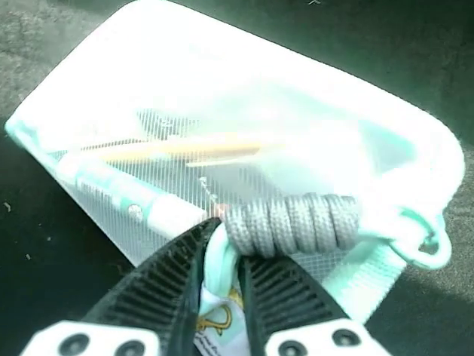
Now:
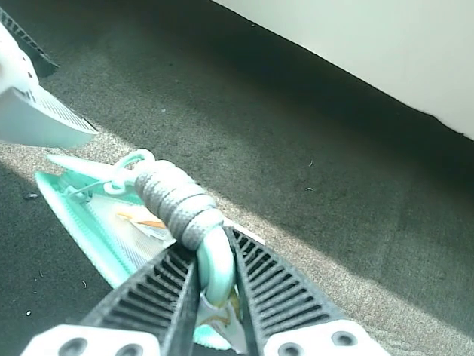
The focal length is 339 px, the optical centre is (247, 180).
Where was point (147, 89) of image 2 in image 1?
out of view
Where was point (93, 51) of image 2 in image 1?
out of view
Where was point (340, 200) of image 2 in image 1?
[367, 11]
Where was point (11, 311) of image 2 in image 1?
out of view
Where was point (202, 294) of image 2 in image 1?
moved
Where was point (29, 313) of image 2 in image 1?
out of view
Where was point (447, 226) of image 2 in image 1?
out of view
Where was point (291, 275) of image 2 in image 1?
on the gripper
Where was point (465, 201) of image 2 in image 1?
out of view
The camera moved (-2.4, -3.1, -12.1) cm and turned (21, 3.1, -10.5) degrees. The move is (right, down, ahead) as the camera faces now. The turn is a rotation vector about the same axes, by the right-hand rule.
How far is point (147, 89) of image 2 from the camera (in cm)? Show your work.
Match in image 1: out of view, so can't triangulate
Depth ≈ 41.0 cm
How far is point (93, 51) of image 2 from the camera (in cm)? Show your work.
Match in image 1: out of view, so can't triangulate
Depth ≈ 42.0 cm
